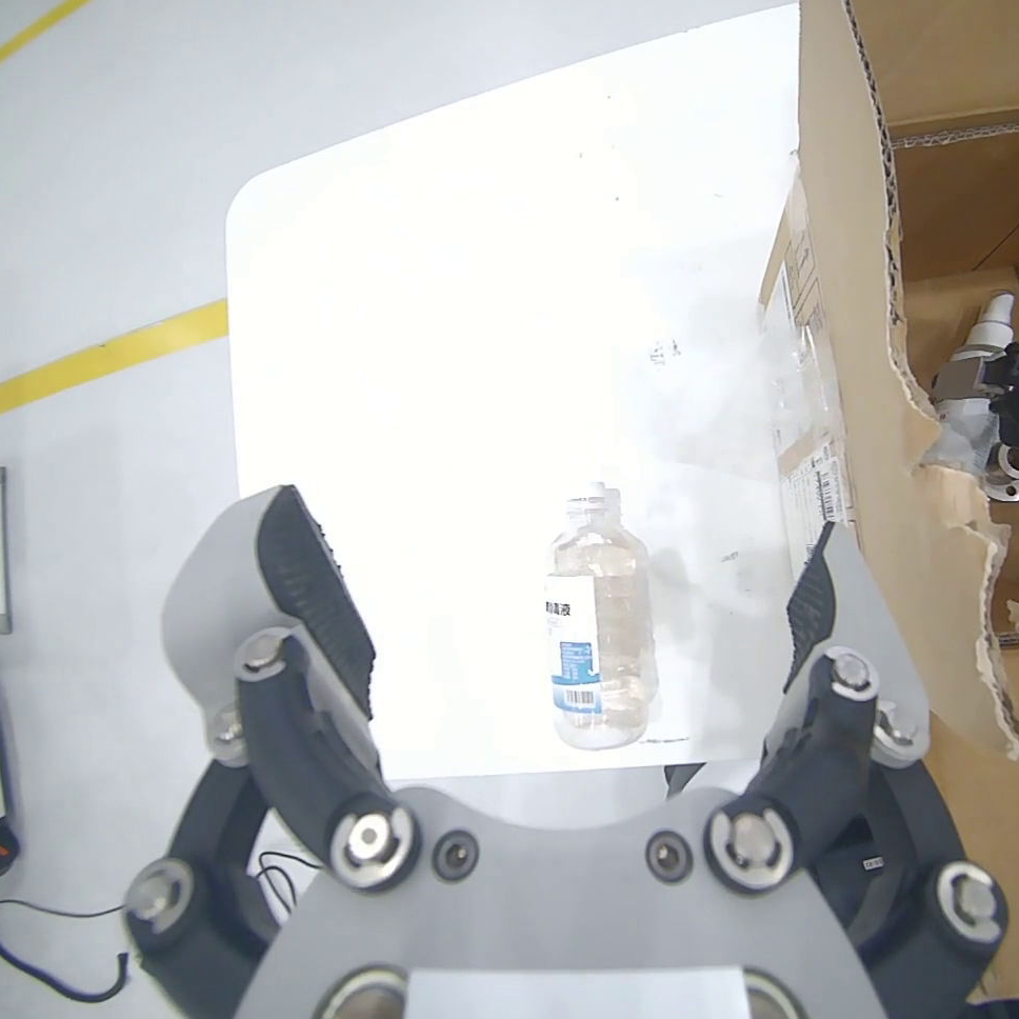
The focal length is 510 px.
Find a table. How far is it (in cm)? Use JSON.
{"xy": [439, 308], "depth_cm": 44.4}
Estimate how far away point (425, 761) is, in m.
0.424
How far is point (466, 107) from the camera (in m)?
0.452
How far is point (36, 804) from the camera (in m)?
1.240
